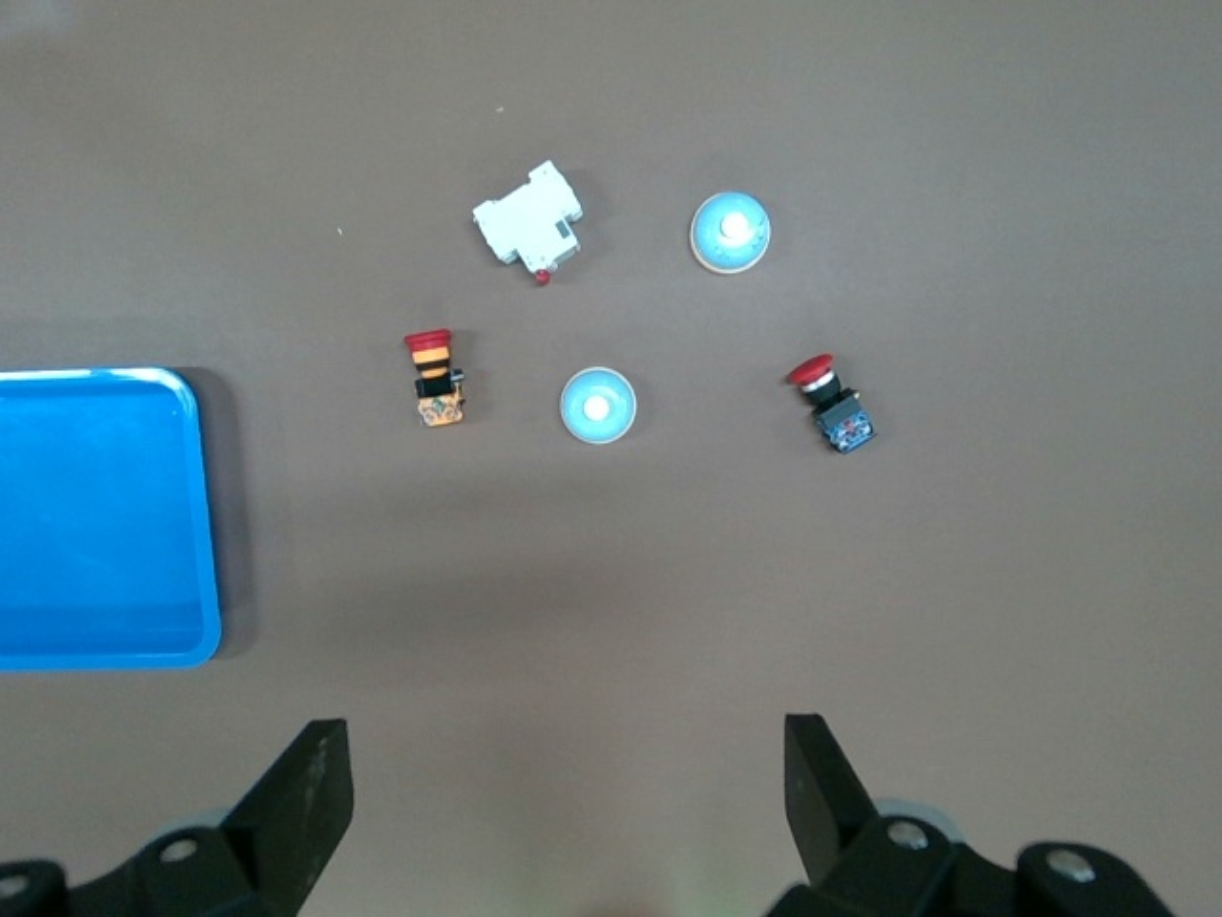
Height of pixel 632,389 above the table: 19 mm
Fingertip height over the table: 477 mm
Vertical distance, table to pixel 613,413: 34 mm
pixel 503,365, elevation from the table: 0 mm
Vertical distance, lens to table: 630 mm
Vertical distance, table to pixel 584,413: 35 mm
